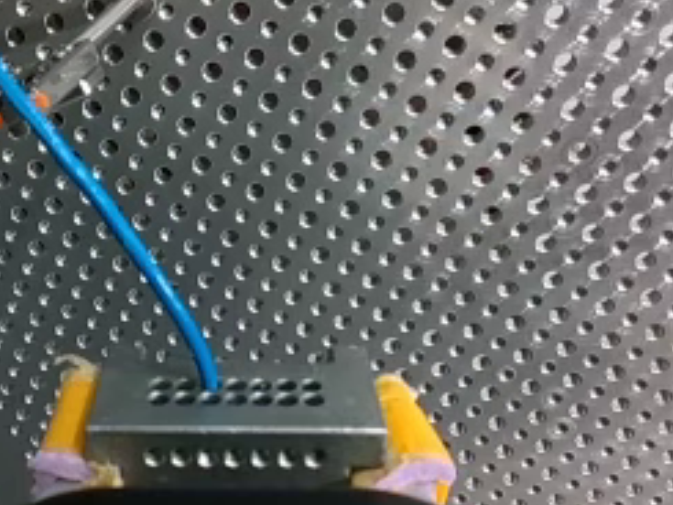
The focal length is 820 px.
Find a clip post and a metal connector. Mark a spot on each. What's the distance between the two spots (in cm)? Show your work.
Clip post: pixel (50, 75), depth ≈ 22.8 cm
Metal connector: pixel (287, 443), depth ≈ 11.1 cm
Difference in the image plane ≈ 9.6 cm
Depth difference = 22.8 − 11.1 = 11.7 cm
Straight-line distance = √(difference in the image plane² + depth difference²) = √(9.6² + 11.7²) = 15.1 cm
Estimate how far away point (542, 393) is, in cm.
42.2
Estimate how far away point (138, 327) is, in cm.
44.0
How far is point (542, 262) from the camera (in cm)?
38.5
